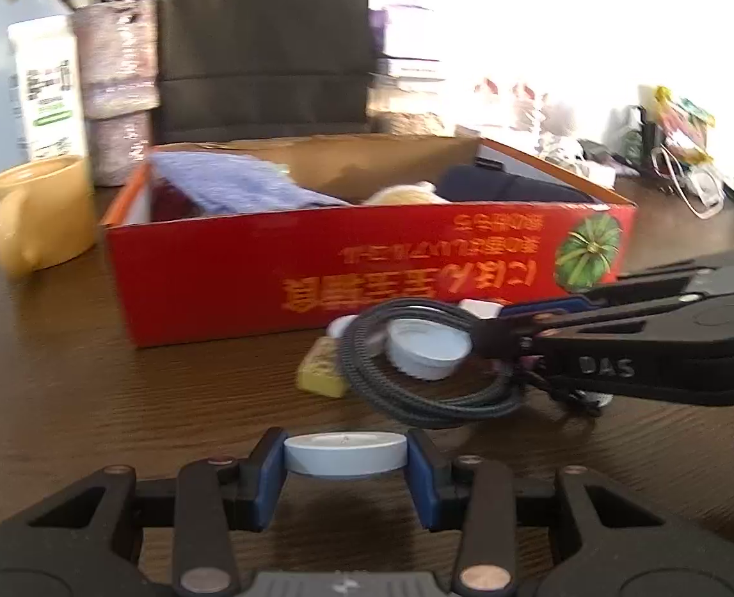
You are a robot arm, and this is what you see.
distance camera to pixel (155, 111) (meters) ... 0.538
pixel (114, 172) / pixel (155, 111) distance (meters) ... 0.094
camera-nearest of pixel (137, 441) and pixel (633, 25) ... pixel (137, 441)
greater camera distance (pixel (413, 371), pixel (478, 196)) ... pixel (478, 196)
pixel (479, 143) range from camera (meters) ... 0.480
